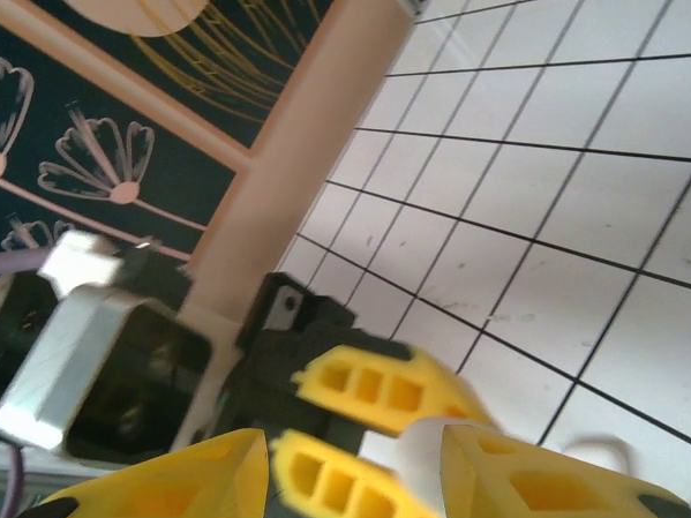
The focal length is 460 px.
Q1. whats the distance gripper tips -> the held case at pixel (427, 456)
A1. 2.4 centimetres.

